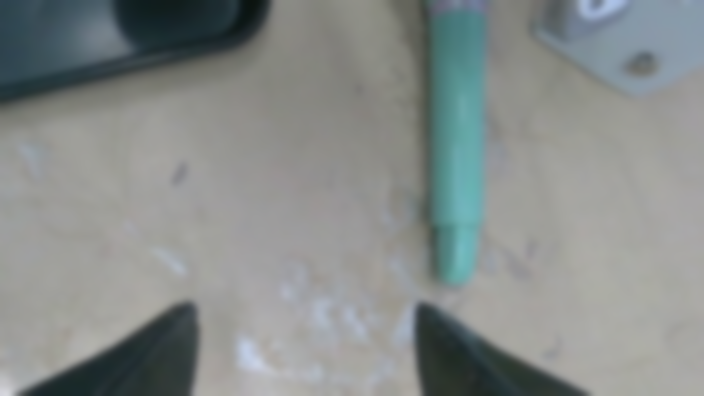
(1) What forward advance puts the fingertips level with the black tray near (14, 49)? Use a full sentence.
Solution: The axial distance from the jaws to the black tray near (14, 49) is 20.4 centimetres.
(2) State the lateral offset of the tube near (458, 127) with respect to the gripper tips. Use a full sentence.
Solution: The left-right offset of the tube near (458, 127) with respect to the end effector is 9.3 centimetres to the right.
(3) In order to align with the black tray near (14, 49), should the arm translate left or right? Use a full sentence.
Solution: To center on the black tray near (14, 49), the arm must translate left.
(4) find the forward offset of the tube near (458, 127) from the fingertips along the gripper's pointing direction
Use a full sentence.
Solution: Moving straight along its axis, the tool tip reaches the level of the tube near (458, 127) after 20.3 centimetres.
